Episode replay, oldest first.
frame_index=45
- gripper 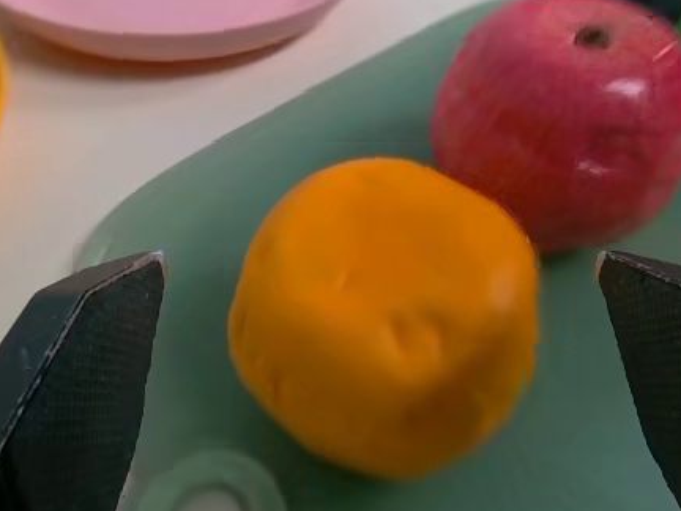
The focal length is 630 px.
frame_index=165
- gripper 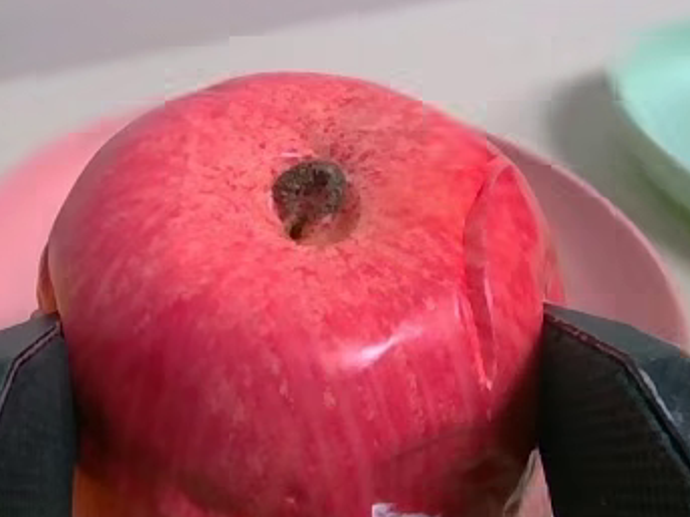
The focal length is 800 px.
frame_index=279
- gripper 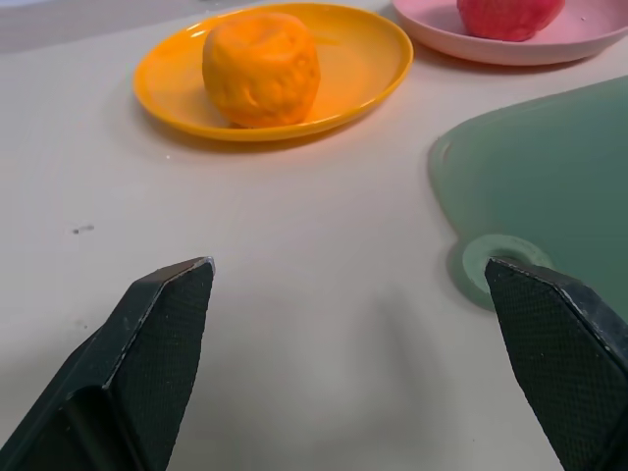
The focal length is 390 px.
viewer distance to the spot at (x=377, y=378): 13.5 cm
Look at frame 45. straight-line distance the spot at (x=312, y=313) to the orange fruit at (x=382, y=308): 1.3 cm
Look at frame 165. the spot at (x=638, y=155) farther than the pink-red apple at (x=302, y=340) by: 21.0 cm
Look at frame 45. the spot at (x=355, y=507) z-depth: 14.8 cm
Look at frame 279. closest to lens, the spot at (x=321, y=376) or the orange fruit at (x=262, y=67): The spot at (x=321, y=376)
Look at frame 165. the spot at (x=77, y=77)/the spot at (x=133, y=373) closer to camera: The spot at (x=133, y=373)
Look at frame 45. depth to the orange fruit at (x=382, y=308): 11.8 cm
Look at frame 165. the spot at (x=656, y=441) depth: 7.4 cm
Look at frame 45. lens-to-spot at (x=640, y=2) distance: 22.4 cm
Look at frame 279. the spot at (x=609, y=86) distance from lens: 24.9 cm
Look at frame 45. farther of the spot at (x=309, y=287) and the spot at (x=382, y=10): The spot at (x=382, y=10)
